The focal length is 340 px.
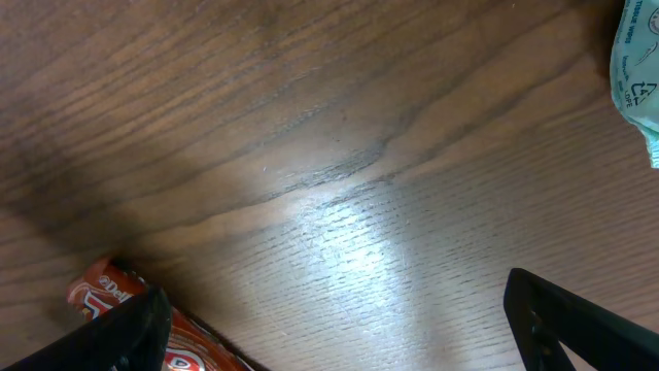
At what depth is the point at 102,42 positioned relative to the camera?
16.1 cm

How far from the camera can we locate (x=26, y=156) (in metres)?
0.189

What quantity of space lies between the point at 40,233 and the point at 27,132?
0.226 feet

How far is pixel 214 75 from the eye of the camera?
16.4 cm

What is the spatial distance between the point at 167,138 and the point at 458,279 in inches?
7.42

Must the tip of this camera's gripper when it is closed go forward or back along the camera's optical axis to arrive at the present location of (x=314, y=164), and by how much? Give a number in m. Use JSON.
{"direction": "forward", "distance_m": 0.085}

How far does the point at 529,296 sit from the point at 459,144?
4.00 inches

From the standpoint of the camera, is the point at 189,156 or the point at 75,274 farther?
the point at 75,274

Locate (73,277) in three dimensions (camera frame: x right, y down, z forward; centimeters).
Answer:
(-17.3, 6.4, 22.6)

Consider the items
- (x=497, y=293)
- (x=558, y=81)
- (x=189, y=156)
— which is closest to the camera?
(x=558, y=81)

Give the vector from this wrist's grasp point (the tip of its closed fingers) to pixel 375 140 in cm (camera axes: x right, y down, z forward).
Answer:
(2.5, -5.7, 7.7)

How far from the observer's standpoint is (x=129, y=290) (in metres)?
0.207

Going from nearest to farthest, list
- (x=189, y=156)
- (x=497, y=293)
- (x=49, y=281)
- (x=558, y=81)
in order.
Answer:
(x=558, y=81), (x=189, y=156), (x=497, y=293), (x=49, y=281)

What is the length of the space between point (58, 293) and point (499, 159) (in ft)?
0.981

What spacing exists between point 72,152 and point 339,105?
152mm

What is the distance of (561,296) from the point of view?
0.244ft

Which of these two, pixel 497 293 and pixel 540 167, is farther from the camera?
pixel 497 293

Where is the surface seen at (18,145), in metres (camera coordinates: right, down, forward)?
(-0.174, -0.022, 0.187)

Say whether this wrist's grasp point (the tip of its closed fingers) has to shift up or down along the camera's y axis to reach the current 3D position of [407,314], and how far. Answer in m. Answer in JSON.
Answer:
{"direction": "down", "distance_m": 0.051}

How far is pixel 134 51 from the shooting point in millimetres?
161

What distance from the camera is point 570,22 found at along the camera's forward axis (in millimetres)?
144

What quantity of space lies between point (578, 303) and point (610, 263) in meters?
0.166

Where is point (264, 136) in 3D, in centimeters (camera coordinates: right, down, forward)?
(-3.3, -2.5, 17.5)

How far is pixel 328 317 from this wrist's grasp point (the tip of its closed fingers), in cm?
14.1

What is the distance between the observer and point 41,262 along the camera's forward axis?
0.729ft

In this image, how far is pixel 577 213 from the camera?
0.595 feet
